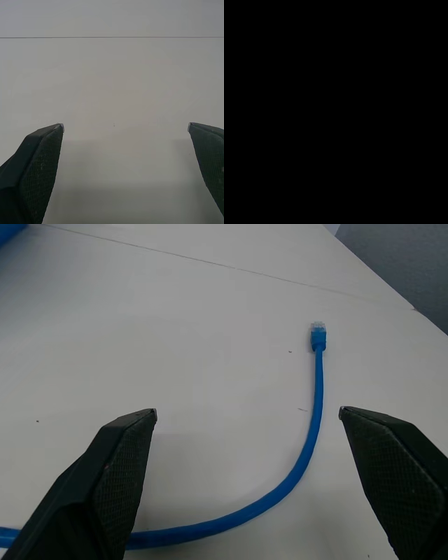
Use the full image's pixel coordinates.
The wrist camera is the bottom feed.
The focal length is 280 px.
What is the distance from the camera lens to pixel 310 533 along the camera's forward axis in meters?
0.11

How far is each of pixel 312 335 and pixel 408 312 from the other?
0.684 feet

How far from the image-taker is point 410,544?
64mm

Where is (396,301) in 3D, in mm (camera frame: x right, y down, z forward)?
(221, -114, 343)

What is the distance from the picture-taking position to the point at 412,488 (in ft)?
0.21

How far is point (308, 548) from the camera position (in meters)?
0.11

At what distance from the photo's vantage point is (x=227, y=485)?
11.6cm

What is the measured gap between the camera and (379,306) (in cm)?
31.4

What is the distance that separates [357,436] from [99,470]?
0.253ft

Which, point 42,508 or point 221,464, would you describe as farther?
point 221,464

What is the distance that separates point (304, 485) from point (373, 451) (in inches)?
2.04

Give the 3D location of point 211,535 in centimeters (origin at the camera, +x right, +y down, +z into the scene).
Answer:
(-0.3, 5.1, 9.7)

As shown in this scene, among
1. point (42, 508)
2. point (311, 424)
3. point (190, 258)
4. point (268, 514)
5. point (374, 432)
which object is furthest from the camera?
point (190, 258)

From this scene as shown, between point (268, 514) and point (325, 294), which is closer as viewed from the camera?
point (268, 514)

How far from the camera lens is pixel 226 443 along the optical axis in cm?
13.1

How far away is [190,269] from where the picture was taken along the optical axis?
0.818 feet

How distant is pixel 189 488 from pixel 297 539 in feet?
0.16

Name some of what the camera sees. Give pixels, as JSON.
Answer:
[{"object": "blue cable", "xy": [313, 435]}]
